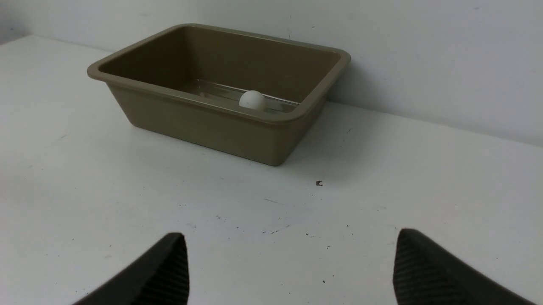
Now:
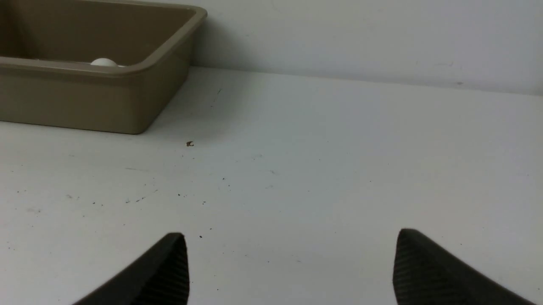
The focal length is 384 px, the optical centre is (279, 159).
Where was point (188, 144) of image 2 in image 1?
[317, 183]
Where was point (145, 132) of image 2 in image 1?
[281, 165]
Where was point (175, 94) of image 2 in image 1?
[309, 129]
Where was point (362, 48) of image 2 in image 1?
[507, 105]
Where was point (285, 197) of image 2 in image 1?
hidden
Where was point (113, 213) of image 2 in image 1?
[251, 241]
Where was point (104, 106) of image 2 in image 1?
[254, 141]
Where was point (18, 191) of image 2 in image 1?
[180, 205]
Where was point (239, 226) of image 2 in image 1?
[358, 278]
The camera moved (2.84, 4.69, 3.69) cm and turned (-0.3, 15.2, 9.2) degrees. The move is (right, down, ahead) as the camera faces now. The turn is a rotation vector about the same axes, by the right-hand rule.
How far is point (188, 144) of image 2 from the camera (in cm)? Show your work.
Same point in image 1: (317, 183)
Lens distortion: small
With the camera's turn undone = (317, 183) rotated by (0.3, -15.2, -9.2) degrees = (218, 183)
Parallax in y = 183 − 144 = 39 px
Pixels from centre = 183 − 159 = 24 px
Depth = (focal length × move down − pixels from centre × move ahead) ÷ parallax = (384 × 4.69 − 24 × 3.69) ÷ 39 = (1800.96 − 88.56) ÷ 39 = 1712.4 ÷ 39 = 43.9 cm
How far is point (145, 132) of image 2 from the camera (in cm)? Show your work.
Same point in image 1: (281, 165)
Lens distortion: small
With the camera's turn undone = (281, 165) rotated by (0.3, -15.2, -9.2) degrees = (178, 171)
Parallax in y = 171 − 132 = 39 px
Pixels from centre = 171 − 159 = 12 px
Depth = (focal length × move down − pixels from centre × move ahead) ÷ parallax = (384 × 4.69 − 12 × 3.69) ÷ 39 = (1800.96 − 44.28) ÷ 39 = 1756.68 ÷ 39 = 45.0 cm
